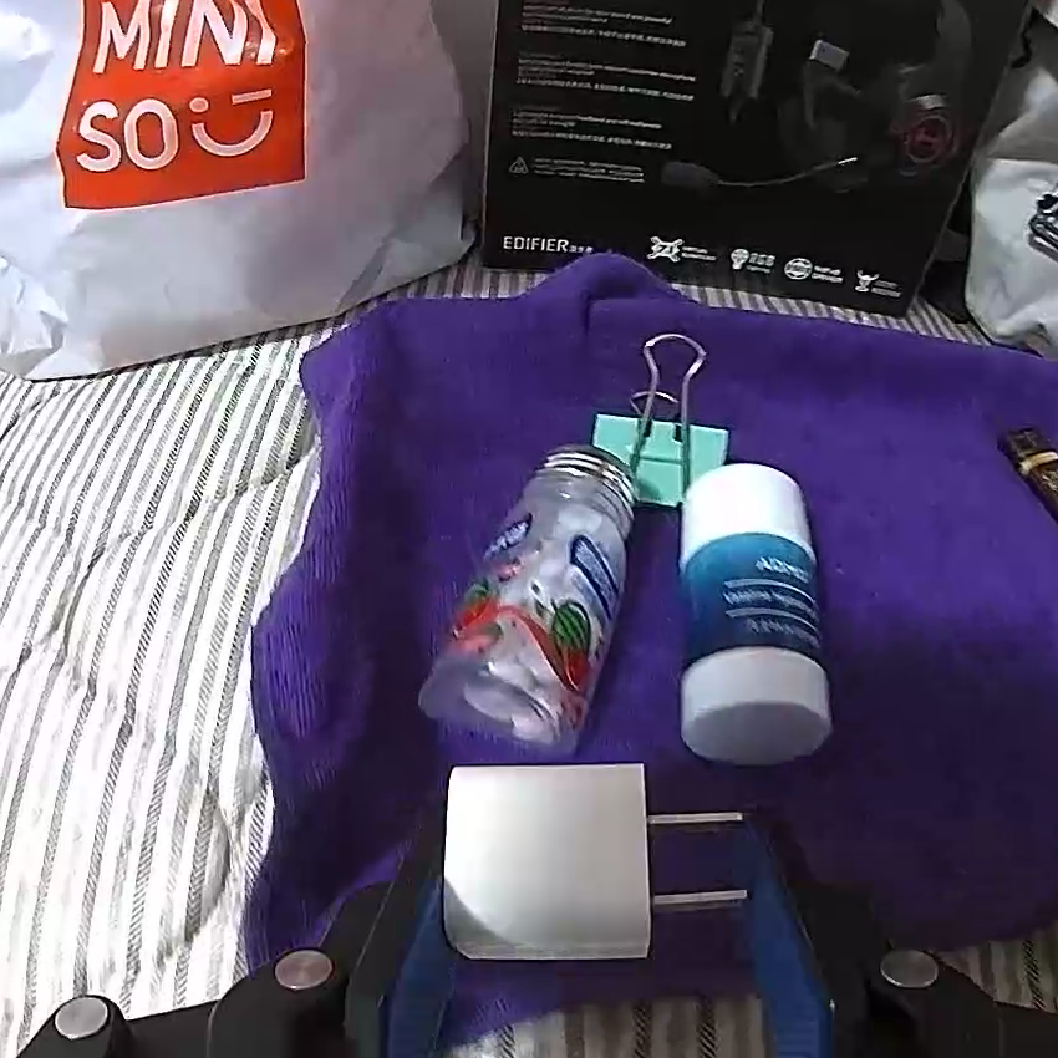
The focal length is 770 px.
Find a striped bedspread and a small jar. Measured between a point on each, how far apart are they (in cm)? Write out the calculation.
Striped bedspread: pixel (44, 800), depth ≈ 16.8 cm
Small jar: pixel (756, 688), depth ≈ 16.9 cm
Offset across the image ≈ 19.4 cm
Depth offset = 16.9 - 16.8 = 0.1 cm
Total distance = √(offset across the image² + depth offset²) = √(19.4² + 0.1²) = 19.4 cm
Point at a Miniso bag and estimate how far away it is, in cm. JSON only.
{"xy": [196, 121], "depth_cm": 16.8}
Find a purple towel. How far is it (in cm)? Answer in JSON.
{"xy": [977, 789], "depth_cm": 19.8}
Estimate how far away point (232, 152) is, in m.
0.184
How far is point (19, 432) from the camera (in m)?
0.240
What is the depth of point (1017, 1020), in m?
0.071
